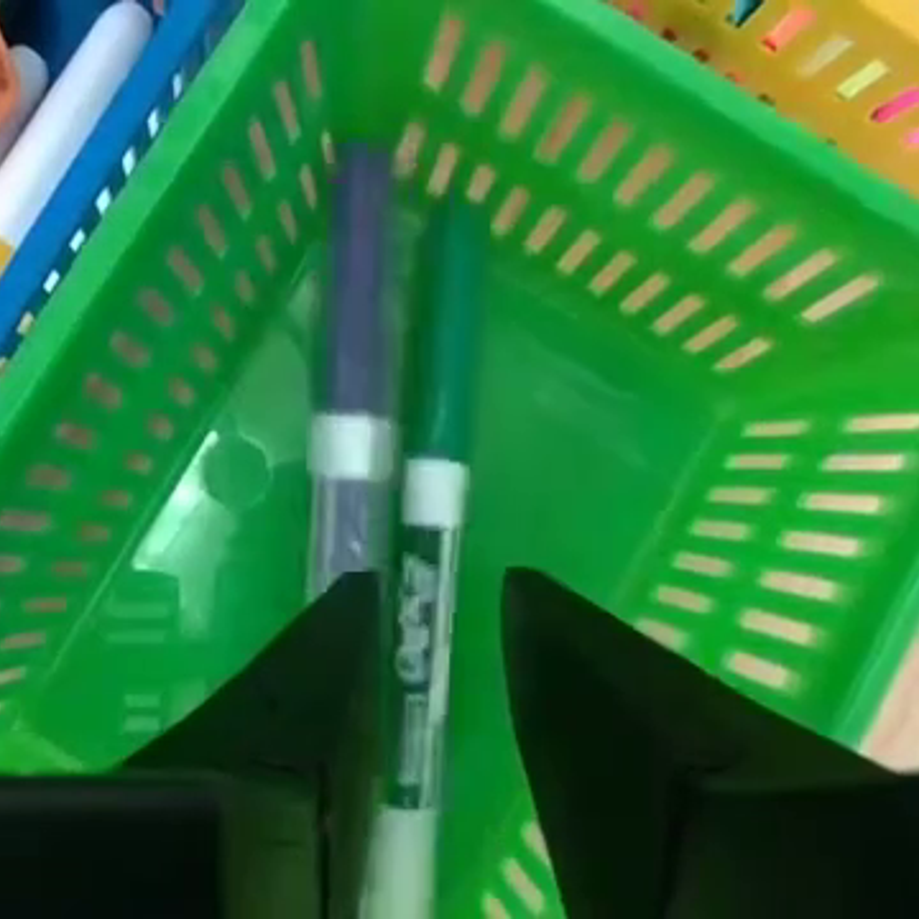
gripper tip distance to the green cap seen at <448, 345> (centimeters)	5.5
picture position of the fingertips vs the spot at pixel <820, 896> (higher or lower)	higher
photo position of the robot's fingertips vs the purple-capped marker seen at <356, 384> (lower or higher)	lower
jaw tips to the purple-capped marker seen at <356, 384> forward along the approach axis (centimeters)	4.4
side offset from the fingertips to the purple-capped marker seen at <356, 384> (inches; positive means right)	-0.5
